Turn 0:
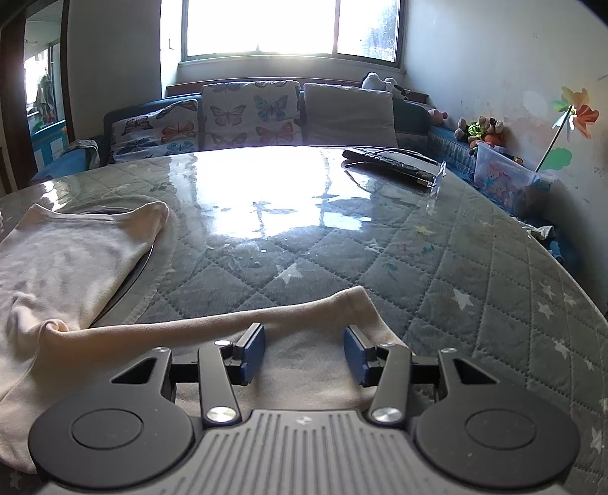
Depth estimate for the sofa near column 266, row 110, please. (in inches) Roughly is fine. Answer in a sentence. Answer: Relative to the camera, the sofa near column 266, row 110 sits at a depth of 60 inches.
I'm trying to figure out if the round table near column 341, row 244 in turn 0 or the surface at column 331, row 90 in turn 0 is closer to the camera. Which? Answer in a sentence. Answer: Comparing the round table near column 341, row 244 in turn 0 and the surface at column 331, row 90 in turn 0, the smaller distance from the camera belongs to the round table near column 341, row 244 in turn 0.
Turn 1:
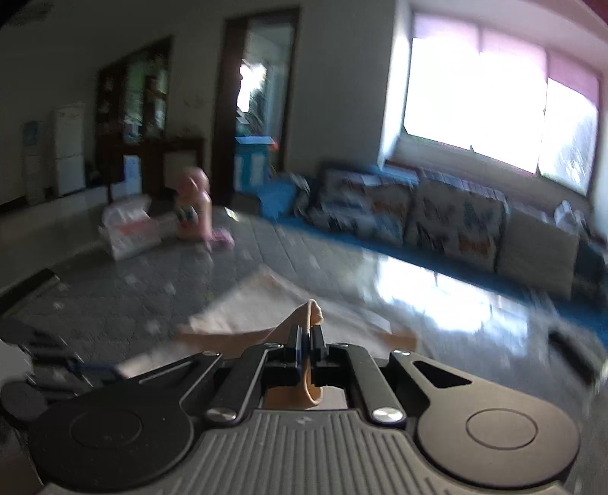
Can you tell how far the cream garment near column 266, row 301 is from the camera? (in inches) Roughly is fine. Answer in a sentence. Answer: In this image, the depth of the cream garment near column 266, row 301 is roughly 17 inches.
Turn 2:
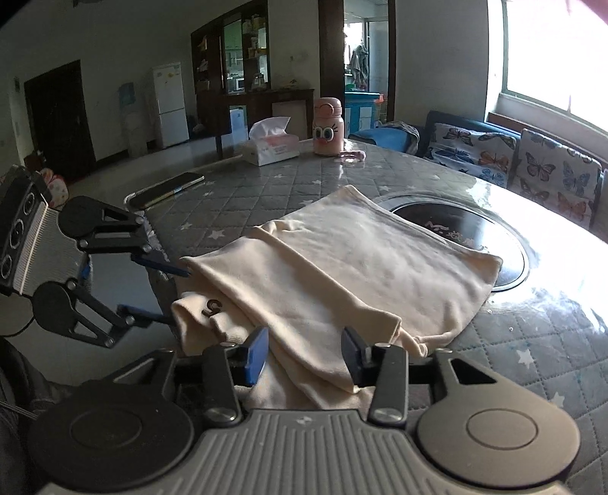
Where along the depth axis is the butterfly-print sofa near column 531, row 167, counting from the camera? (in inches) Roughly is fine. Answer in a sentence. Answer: Relative to the camera, the butterfly-print sofa near column 531, row 167 sits at a depth of 50 inches.
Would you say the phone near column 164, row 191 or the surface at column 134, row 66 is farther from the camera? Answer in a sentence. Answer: Depth comparison of the phone near column 164, row 191 and the surface at column 134, row 66: the farther is the surface at column 134, row 66.
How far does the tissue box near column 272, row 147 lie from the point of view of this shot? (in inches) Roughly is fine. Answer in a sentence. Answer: The tissue box near column 272, row 147 lies at roughly 25 inches from the camera.
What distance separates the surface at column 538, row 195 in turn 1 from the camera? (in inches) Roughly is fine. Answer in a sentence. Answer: The surface at column 538, row 195 in turn 1 lies at roughly 73 inches from the camera.
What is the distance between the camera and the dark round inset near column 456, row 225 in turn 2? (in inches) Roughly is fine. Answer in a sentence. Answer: The dark round inset near column 456, row 225 in turn 2 sits 16 inches from the camera.
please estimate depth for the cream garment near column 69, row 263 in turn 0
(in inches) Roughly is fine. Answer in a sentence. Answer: As far as I can tell, the cream garment near column 69, row 263 in turn 0 is 9 inches from the camera.
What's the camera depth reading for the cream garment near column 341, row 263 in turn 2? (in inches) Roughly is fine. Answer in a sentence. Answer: The cream garment near column 341, row 263 in turn 2 sits 13 inches from the camera.
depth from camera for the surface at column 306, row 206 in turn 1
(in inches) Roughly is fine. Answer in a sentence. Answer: The distance between the lens and the surface at column 306, row 206 in turn 1 is 74 inches.
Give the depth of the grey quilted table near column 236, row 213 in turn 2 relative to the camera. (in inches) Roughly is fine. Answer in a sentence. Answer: In camera coordinates, the grey quilted table near column 236, row 213 in turn 2 has a depth of 18 inches.
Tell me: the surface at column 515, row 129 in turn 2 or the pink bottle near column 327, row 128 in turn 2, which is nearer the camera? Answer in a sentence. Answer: In the comparison between the surface at column 515, row 129 in turn 2 and the pink bottle near column 327, row 128 in turn 2, the closer to the camera is the pink bottle near column 327, row 128 in turn 2.
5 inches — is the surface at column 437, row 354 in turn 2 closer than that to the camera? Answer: yes
